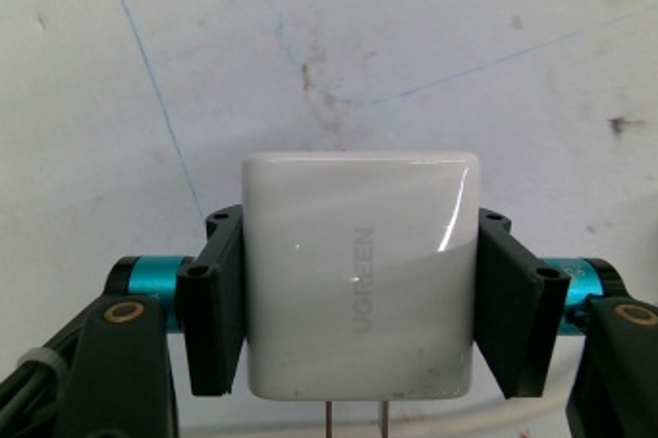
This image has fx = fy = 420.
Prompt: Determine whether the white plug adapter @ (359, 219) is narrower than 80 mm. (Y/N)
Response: Y

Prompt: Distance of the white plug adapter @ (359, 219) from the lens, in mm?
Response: 90 mm

